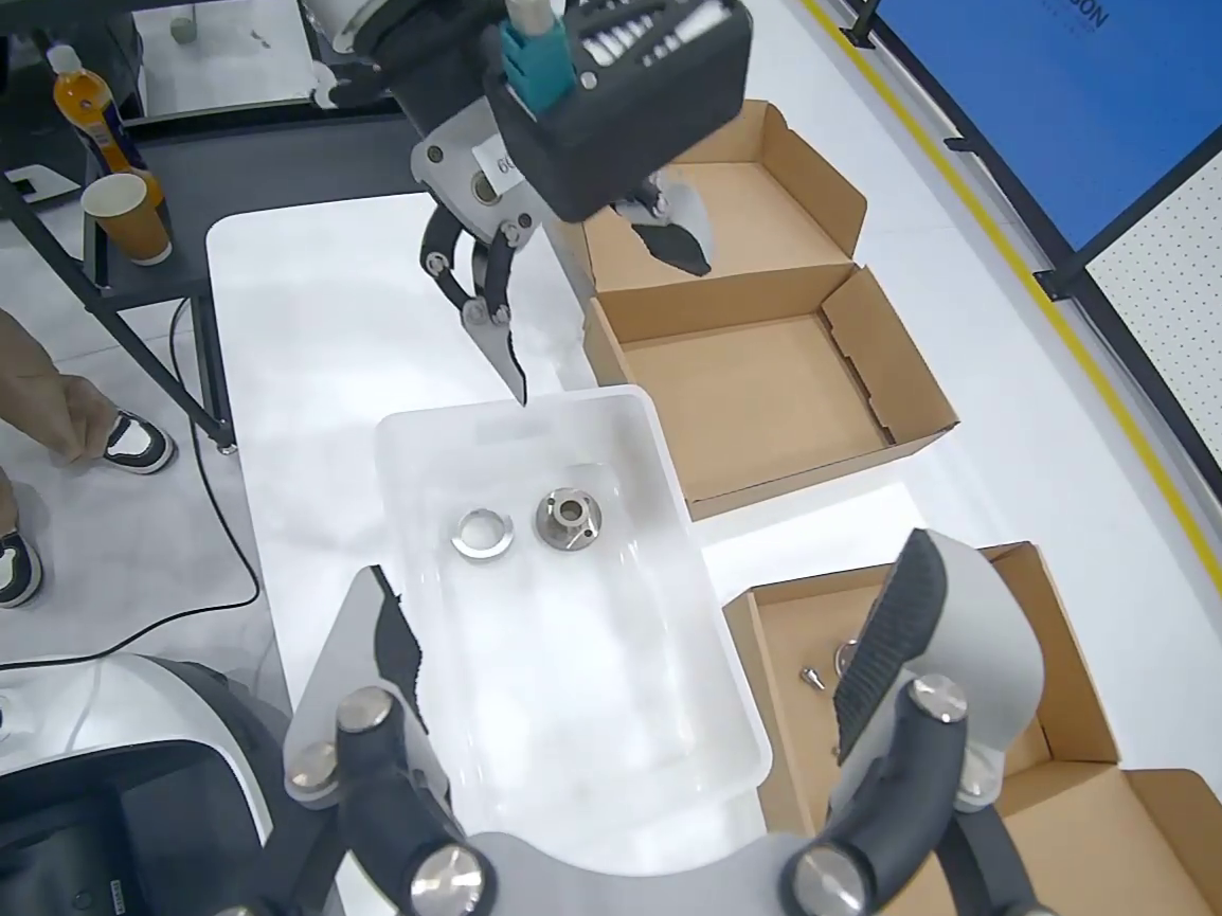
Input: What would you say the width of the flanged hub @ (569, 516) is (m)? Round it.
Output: 0.05 m
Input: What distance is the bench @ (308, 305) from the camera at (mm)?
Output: 443 mm
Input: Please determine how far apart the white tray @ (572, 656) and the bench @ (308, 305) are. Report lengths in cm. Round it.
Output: 39 cm
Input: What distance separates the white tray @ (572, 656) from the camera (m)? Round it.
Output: 0.40 m
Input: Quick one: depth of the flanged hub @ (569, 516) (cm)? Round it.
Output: 43 cm
